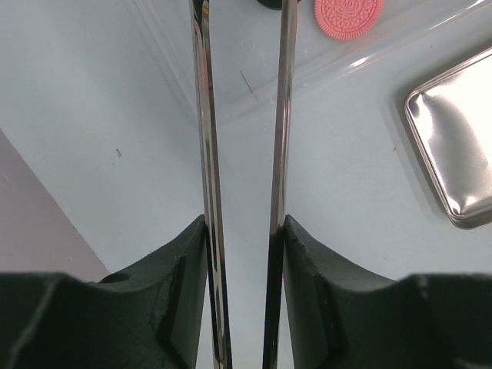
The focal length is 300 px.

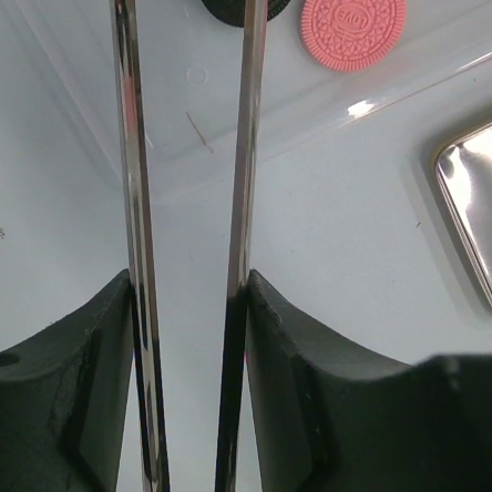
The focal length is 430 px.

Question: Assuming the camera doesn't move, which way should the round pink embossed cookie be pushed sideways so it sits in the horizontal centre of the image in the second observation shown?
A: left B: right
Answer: A

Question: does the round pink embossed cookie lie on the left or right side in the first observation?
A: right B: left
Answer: A

